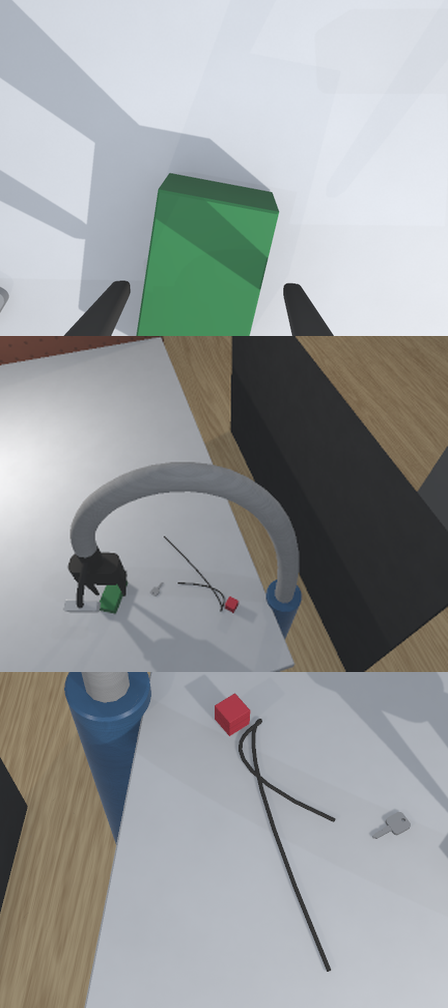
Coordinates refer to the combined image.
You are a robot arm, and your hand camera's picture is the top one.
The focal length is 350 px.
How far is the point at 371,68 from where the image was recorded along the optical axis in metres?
0.14

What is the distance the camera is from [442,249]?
0.16 metres

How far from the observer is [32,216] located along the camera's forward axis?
0.515 feet

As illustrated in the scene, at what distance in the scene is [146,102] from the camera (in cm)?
14.4

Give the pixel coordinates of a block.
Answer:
(206, 260)

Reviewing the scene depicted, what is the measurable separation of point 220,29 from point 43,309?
0.496 feet

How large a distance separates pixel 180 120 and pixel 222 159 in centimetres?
2.4

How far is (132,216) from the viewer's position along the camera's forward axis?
0.511 feet

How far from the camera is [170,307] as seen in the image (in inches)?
5.40

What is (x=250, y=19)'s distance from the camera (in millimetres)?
135

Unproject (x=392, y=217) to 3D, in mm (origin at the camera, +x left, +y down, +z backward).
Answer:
(-73, 21, -153)

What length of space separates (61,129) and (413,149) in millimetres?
146

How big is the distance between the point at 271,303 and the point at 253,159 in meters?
0.07

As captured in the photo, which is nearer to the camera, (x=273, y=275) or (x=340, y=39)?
(x=340, y=39)

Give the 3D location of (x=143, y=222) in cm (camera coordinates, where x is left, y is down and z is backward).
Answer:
(3.5, 2.4, -15.6)

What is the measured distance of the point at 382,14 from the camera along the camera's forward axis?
0.438ft
